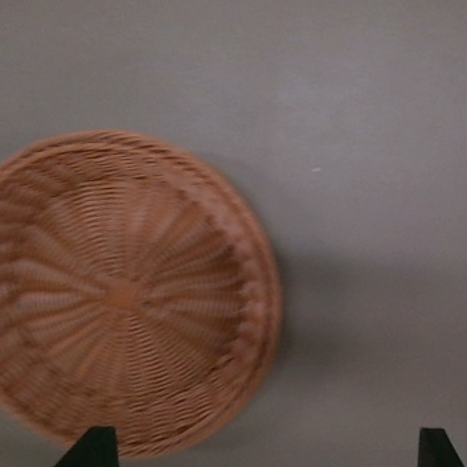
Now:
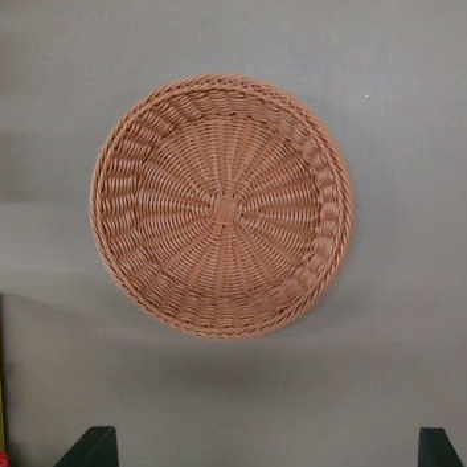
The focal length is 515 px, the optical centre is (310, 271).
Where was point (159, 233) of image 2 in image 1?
[41, 314]
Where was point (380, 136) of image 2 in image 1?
[328, 221]
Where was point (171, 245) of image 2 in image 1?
[56, 329]
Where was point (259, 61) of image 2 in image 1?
[184, 114]
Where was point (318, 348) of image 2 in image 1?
[232, 466]
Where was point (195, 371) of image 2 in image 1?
out of view
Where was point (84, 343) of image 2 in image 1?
out of view
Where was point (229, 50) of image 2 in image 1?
[147, 97]
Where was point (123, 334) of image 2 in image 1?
out of view
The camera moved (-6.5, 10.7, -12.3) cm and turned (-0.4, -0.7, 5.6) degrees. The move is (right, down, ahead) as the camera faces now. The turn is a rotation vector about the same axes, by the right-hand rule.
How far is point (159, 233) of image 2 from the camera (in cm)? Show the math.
Same point in image 1: (41, 314)
Lens distortion: small
Corrected for the turn = (41, 314) rotated by (0.4, 0.7, -5.6) degrees = (54, 336)
Parallax in x = 54 - 159 = -105 px
Pixels from centre = 54 - 310 = -256 px
Depth = (focal length · move right - pixels from centre · move ahead) / parallax = (515 · (-6.5) - (-256) · (-12.3)) / (-105) = (-3347.5 - 3148.8) / (-105) = -6496.3 / (-105) = 61.9 cm
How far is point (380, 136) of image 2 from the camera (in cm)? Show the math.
Same point in image 1: (328, 221)
Lens distortion: small
Corrected for the turn = (328, 221) rotated by (0.4, 0.7, -5.6) degrees = (329, 216)
Parallax in y = 216 - 136 = 80 px
Pixels from centre = 216 - 271 = -55 px
Depth = (focal length · move down - pixels from centre · move ahead) / parallax = (515 · 10.7 - (-55) · (-12.3)) / 80 = (5510.5 - 676.5) / 80 = 4834 / 80 = 60.4 cm
